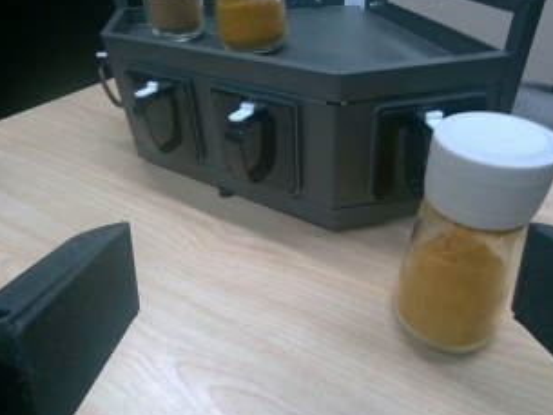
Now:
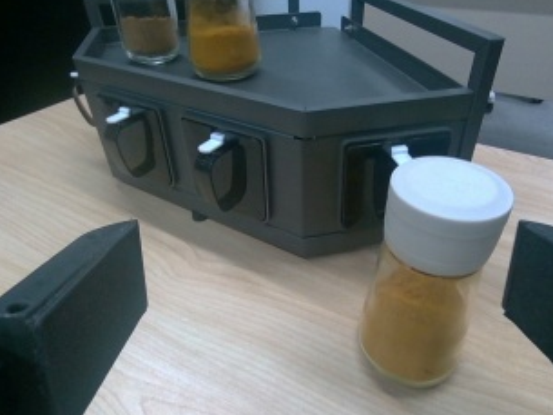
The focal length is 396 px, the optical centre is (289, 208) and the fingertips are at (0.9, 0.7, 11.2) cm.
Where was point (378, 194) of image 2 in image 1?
[409, 165]
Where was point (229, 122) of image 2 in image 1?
[259, 91]
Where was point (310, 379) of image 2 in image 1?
[346, 346]
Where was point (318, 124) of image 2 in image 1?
[351, 88]
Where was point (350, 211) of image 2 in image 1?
[381, 182]
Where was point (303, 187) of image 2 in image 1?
[335, 155]
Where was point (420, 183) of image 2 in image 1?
[466, 134]
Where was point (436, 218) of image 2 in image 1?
[484, 165]
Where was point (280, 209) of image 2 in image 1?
[310, 180]
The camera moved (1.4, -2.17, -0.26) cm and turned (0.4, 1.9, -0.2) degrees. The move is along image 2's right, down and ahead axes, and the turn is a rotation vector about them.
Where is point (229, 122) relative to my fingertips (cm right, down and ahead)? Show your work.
Match in image 1: (259, 91)
Lens distortion: small
Corrected for the turn = (259, 91) rotated by (-0.4, -1.9, 0.2) degrees = (246, 94)
Disparity in y = 94 − 122 = -28 px
Pixels from centre = 94 − 208 = -114 px
Depth = (focal length × move down − pixels from centre × move ahead) / disparity = (396 × (-2.17) − (-114) × (-0.26)) / (-28) = (-859.32 − 29.64) / (-28) = -888.96 / (-28) = 31.7 cm
Right of the camera = (x − centre x) × depth / focal length = (229 − 289) × 31.7 / 396 = -4.8 cm
Down from the camera = (y − centre y) × depth / focal length = (122 − 208) × 31.7 / 396 = -6.9 cm
Offset = (right, down, depth) − fingertips = (-4.8, -6.9, 31.7) − (0.9, 0.7, 11.2) = (-5.7, -7.6, 20.5) cm
Is that point where the fingertips would close? no
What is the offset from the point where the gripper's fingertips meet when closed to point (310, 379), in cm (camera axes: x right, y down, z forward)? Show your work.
Match in image 1: (346, 346)
Lens distortion: small
Corrected for the turn = (346, 346) rotated by (-0.4, -1.9, 0.2) degrees = (332, 349)
Disparity in y = 349 − 379 = -30 px
Pixels from centre = 349 − 208 = 141 px
Depth = (focal length × move down − pixels from centre × move ahead) / disparity = (396 × (-2.17) − 141 × (-0.26)) / (-30) = (-859.32 − (-36.66)) / (-30) = -822.66 / (-30) = 27.4 cm
Right of the camera = (x − centre x) × depth / focal length = (310 − 289) × 27.4 / 396 = 1.5 cm
Down from the camera = (y − centre y) × depth / focal length = (379 − 208) × 27.4 / 396 = 11.8 cm
Offset = (right, down, depth) − fingertips = (1.5, 11.8, 27.4) − (0.9, 0.7, 11.2) = (0.6, 11.1, 16.2) cm
Is that point where the fingertips would close? no
